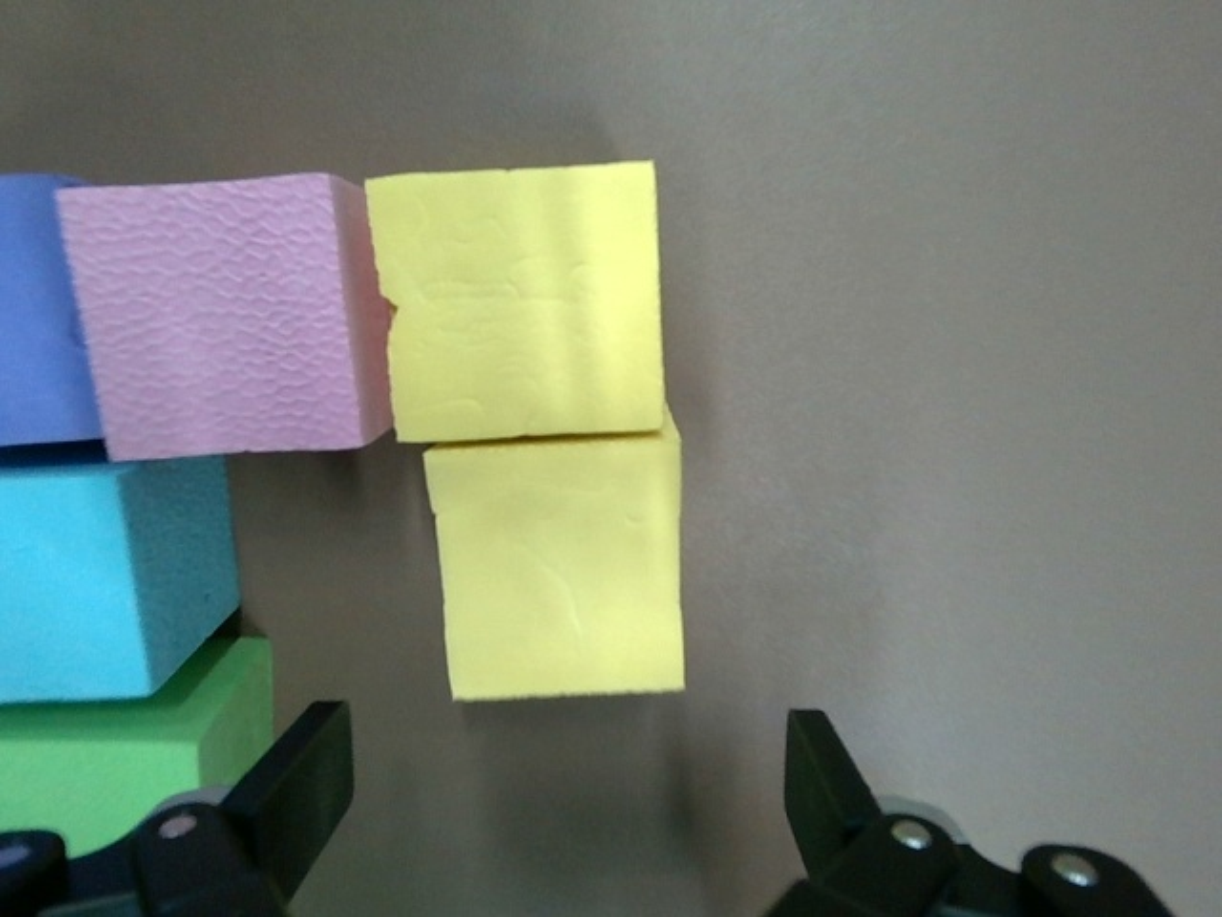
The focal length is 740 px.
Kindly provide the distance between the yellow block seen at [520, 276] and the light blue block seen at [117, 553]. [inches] Approx. 4.7 inches.
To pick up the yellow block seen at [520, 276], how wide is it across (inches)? Approx. 2.3 inches.
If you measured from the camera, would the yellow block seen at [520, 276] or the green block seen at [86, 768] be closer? The yellow block.
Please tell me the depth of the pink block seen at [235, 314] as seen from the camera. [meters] Approx. 0.161 meters.
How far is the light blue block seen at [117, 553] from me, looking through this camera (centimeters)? Approx. 17.8 centimeters.
